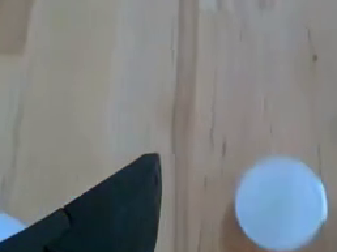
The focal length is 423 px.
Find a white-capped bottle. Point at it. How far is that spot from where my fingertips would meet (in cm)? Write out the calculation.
Where the fingertips would meet: pixel (265, 169), depth: about 10.9 cm
White-capped bottle: pixel (281, 204), depth: about 12.5 cm
Forward = object depth - fingertip depth = 12.5 - 10.9 = 1.6 cm
Right of the fingertips: about 0.6 cm
Down from the fingertips: about 1.3 cm
Distance = sqrt(forward^2 + right^2 + down^2) = sqrt(1.6^2 + 0.6^2 + 1.3^2) = 2.1 cm
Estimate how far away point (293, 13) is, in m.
0.21
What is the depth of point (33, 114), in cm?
21.1
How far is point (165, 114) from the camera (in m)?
0.20
